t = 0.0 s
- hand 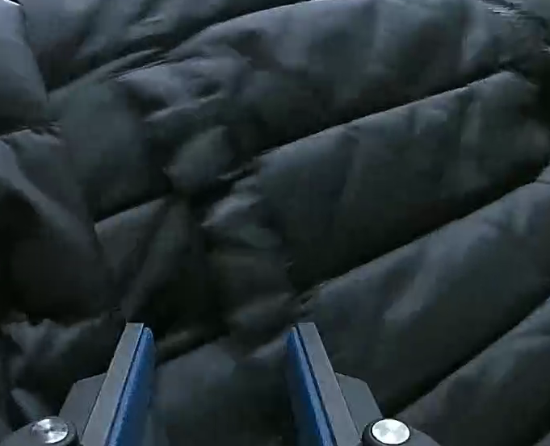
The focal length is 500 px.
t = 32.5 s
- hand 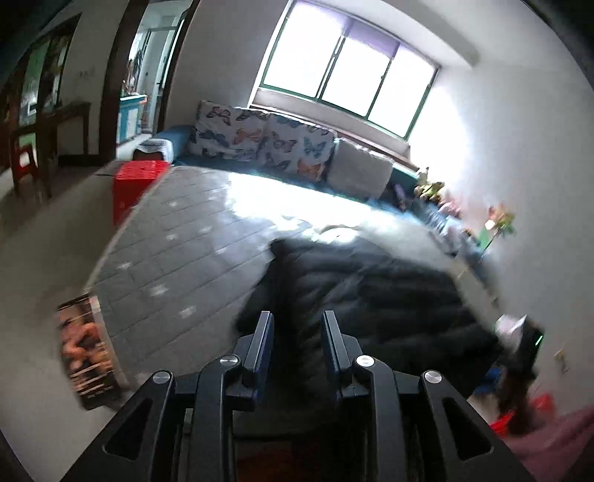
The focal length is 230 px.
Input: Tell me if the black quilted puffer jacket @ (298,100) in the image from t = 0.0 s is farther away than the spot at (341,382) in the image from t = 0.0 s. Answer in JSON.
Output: {"result": true}
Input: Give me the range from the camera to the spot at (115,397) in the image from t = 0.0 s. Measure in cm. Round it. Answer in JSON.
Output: {"result_cm": 8}
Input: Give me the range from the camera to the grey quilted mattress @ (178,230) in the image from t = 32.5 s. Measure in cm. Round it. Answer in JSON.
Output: {"result_cm": 43}
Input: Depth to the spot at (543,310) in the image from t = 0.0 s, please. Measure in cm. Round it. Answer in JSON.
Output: {"result_cm": 15}
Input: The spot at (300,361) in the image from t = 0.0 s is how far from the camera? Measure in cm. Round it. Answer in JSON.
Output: {"result_cm": 10}
